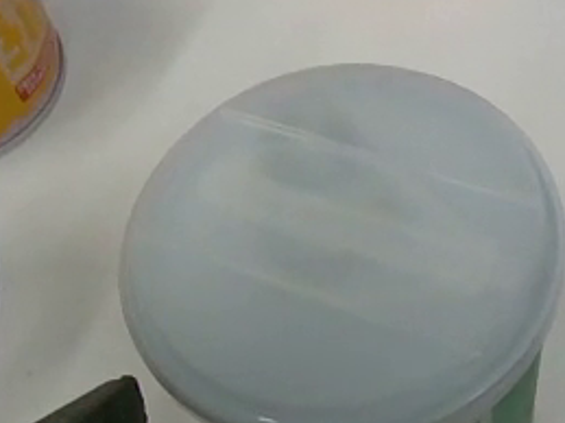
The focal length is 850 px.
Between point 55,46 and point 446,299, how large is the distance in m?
0.164

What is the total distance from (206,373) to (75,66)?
0.155m

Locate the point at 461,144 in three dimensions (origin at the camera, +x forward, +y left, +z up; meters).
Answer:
(0.130, -0.027, 0.010)

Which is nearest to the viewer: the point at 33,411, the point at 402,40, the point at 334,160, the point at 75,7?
the point at 334,160

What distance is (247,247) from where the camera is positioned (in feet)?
0.421

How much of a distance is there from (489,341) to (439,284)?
1.1 cm

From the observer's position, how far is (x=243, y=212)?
0.132 meters

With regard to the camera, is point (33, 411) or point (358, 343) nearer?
point (358, 343)

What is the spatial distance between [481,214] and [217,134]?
1.79 inches

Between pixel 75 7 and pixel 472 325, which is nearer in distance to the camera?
pixel 472 325

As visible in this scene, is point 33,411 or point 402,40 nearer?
point 33,411

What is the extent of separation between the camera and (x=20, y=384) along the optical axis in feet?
0.659

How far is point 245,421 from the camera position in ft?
0.382

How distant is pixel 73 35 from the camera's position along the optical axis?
26.0cm

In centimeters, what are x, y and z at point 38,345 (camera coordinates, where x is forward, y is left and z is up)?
(20.5, 5.7, -3.2)

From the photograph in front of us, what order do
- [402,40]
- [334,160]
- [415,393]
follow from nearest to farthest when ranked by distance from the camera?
[415,393] < [334,160] < [402,40]

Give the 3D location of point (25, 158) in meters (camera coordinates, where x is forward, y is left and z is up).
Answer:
(0.238, 0.067, 0.013)

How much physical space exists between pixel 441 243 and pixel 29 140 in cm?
15.1

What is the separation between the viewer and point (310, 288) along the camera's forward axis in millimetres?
122

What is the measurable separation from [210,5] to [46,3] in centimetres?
4.9

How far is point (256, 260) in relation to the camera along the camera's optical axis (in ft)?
0.416

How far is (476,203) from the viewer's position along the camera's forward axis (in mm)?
123

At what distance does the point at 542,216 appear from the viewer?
0.120m
